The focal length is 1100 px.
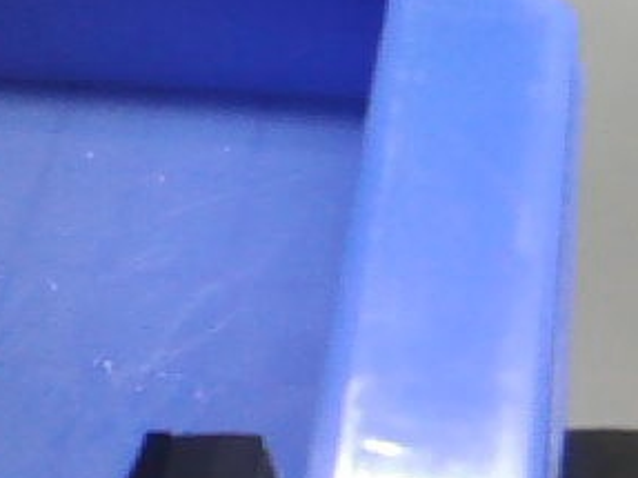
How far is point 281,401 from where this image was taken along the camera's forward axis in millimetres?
317

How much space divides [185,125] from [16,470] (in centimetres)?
9.7

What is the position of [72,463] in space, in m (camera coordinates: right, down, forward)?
(-0.060, 0.055, 0.277)

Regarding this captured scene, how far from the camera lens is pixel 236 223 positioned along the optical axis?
31.4cm

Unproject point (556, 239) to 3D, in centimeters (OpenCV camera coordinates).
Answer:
(2.4, 0.0, 10.8)

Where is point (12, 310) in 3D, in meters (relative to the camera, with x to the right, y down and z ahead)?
(-0.080, 0.019, 0.299)

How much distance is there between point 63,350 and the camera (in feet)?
0.957

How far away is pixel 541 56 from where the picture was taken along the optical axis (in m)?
0.113

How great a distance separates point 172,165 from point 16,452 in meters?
0.083

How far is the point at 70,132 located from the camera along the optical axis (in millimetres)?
307

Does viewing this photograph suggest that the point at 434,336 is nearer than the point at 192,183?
Yes

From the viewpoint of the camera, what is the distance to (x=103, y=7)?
0.267 m

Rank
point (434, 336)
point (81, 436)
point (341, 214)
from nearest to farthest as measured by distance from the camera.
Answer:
point (434, 336) < point (81, 436) < point (341, 214)

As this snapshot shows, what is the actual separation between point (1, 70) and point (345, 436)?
232 millimetres

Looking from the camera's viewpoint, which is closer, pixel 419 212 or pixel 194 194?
pixel 419 212

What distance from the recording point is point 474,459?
97 mm

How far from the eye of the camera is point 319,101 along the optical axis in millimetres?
290

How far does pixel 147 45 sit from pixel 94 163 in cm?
4.4

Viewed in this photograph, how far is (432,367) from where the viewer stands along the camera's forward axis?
0.102 m

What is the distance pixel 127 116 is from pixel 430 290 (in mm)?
209

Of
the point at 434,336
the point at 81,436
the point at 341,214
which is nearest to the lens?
the point at 434,336

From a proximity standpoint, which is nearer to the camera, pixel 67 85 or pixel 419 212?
pixel 419 212
